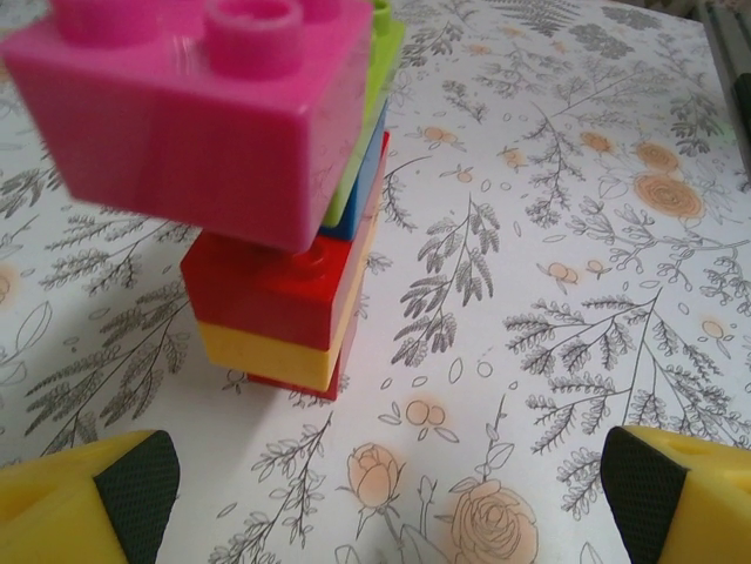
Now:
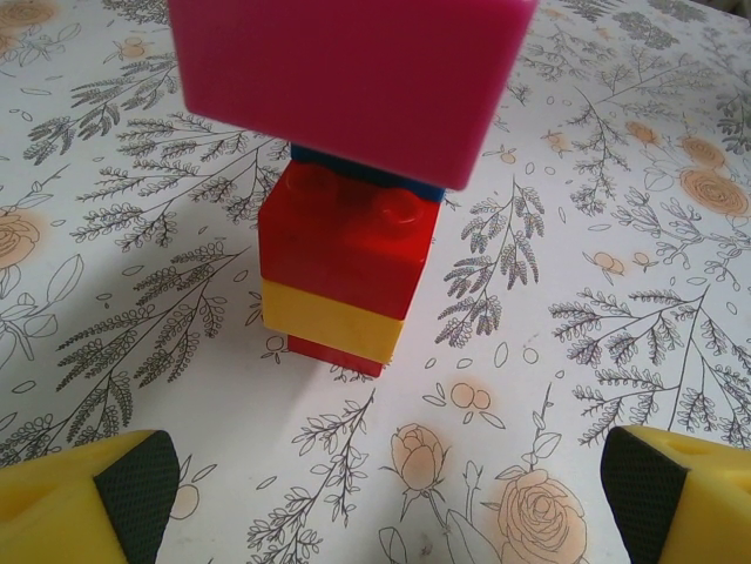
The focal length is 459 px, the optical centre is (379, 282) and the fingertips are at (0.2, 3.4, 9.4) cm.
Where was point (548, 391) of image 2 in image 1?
[502, 403]
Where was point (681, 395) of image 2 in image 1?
[632, 397]
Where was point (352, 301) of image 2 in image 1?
[279, 337]
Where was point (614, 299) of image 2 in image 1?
[567, 307]
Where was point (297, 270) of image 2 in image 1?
[227, 313]
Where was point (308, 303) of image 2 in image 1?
[244, 340]
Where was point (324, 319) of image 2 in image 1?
[262, 353]
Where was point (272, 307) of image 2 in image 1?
[213, 345]
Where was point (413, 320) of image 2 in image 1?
[370, 342]
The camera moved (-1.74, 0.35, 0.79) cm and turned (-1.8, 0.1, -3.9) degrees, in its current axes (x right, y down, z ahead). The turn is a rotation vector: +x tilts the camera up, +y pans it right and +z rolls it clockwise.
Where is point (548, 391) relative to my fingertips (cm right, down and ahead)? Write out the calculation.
Match in image 1: (502, 403)
Lens distortion: small
Corrected for the turn = (502, 403) rotated by (1.8, -0.1, 3.9) degrees = (492, 396)
Parallax in x = 492 - 548 = -56 px
Pixels from centre = 492 - 379 = 113 px
Depth = (focal length * move right - pixels from centre * move ahead) / parallax = (459 * (-1.74) - 113 * 0.79) / (-56) = (-798.66 - 89.27) / (-56) = -887.93 / (-56) = 15.9 cm
Right of the camera = (x - centre x) * depth / focal length = (548 - 379) * 15.9 / 459 = 5.9 cm
Down from the camera = (y - centre y) * depth / focal length = (391 - 282) * 15.9 / 459 = 3.8 cm
Offset = (right, down, depth) - fingertips = (5.9, 3.8, 15.9) - (0.2, 3.4, 9.4) = (5.7, 0.4, 6.5) cm
Is that point where the fingertips would close? no
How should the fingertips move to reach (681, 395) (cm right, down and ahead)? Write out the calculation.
Match in image 1: (632, 397)
Lens distortion: small
Corrected for the turn = (632, 397) rotated by (1.8, -0.1, 3.9) degrees = (621, 398)
Parallax in x = 621 - 681 = -60 px
Pixels from centre = 621 - 379 = 242 px
Depth = (focal length * move right - pixels from centre * move ahead) / parallax = (459 * (-1.74) - 242 * 0.79) / (-60) = (-798.66 - 191.18) / (-60) = -989.84 / (-60) = 16.5 cm
Right of the camera = (x - centre x) * depth / focal length = (681 - 379) * 16.5 / 459 = 10.9 cm
Down from the camera = (y - centre y) * depth / focal length = (395 - 282) * 16.5 / 459 = 4.1 cm
Offset = (right, down, depth) - fingertips = (10.9, 4.1, 16.5) - (0.2, 3.4, 9.4) = (10.7, 0.7, 7.1) cm
Is that point where the fingertips would close? no
